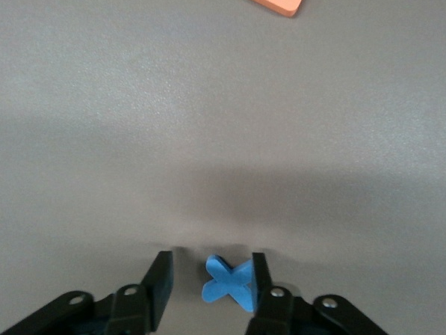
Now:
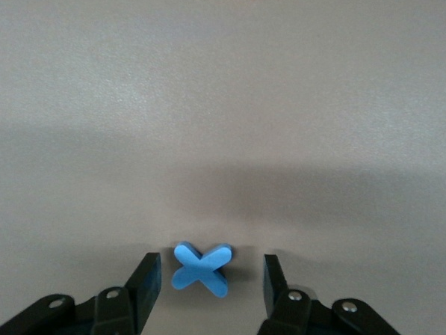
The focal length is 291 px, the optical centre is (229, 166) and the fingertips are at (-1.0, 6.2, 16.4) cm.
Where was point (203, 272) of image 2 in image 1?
[233, 286]
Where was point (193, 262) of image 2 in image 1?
[224, 276]
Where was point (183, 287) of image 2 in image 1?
[213, 300]
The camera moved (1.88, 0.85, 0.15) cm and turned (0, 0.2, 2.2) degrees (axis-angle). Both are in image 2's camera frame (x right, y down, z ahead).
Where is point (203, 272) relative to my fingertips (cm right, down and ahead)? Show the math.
Same point in image 1: (233, 286)
Lens distortion: small
Corrected for the turn = (233, 286) rotated by (0, -0.2, -2.2) degrees = (237, 286)
Shift in x = 237 - 203 = 34 px
Pixels from centre = 237 - 229 = 8 px
Depth = (focal length * move right - pixels from centre * move ahead) / shift = (291 * 1.88 - 8 * 0.15) / 34 = (547.08 - 1.2) / 34 = 545.88 / 34 = 16.1 cm
Right of the camera = (x - centre x) * depth / focal length = (203 - 229) * 16.1 / 291 = -1.4 cm
Down from the camera = (y - centre y) * depth / focal length = (272 - 166) * 16.1 / 291 = 5.9 cm
Offset = (right, down, depth) - fingertips = (-1.4, 5.9, 16.1) - (-1.0, 6.2, 16.4) = (-0.4, -0.3, -0.3) cm
Is that point where the fingertips would close? yes
